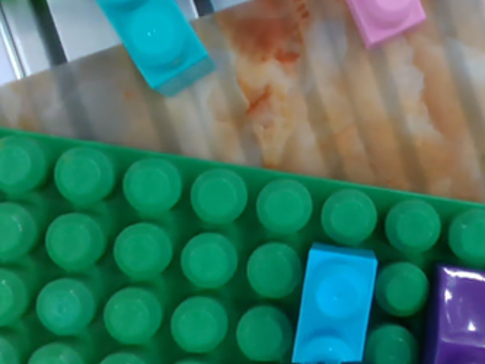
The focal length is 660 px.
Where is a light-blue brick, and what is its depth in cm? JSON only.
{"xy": [332, 305], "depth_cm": 28.7}
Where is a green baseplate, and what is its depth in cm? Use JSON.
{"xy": [73, 270], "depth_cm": 31.6}
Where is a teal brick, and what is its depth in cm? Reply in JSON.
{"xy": [131, 8], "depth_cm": 30.3}
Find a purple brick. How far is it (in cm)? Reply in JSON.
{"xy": [463, 331], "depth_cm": 30.3}
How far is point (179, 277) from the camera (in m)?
0.33
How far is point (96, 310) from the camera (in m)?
0.32
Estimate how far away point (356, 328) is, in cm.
29.0
